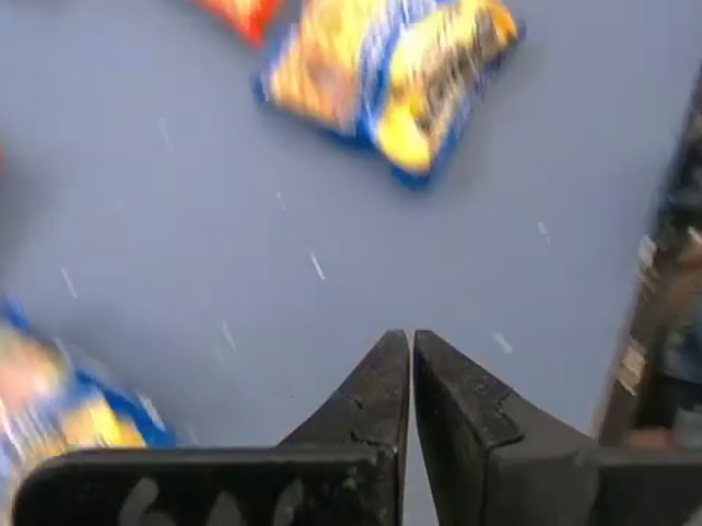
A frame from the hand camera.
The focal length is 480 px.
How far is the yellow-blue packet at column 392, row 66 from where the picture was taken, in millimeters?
Approx. 260 mm
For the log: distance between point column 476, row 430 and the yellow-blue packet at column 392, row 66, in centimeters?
Approx. 23.7 cm
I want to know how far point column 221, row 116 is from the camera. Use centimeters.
Approx. 28.8 cm
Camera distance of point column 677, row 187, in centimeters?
Approx. 28.2 cm
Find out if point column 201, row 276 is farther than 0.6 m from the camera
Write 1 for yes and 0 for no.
0
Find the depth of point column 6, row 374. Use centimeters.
Approx. 22.6 cm
